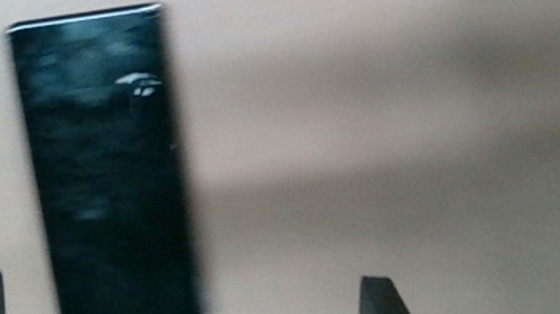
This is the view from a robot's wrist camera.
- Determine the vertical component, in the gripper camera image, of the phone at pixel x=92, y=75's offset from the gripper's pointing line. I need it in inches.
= 1.7 up
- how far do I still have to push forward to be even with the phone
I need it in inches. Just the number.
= 5.0
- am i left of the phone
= No.
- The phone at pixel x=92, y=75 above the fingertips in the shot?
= Yes.
